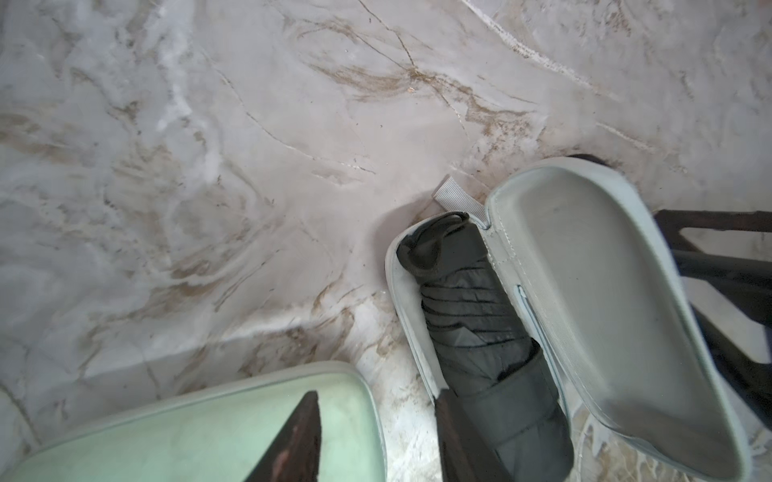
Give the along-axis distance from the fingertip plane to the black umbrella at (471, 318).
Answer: 6.7 centimetres ahead.
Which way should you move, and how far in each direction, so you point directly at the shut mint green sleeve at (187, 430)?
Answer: Translate 9.3 centimetres left and 4.3 centimetres down.
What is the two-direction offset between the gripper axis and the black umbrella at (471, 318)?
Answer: Move 5.5 centimetres right and 2.1 centimetres down.
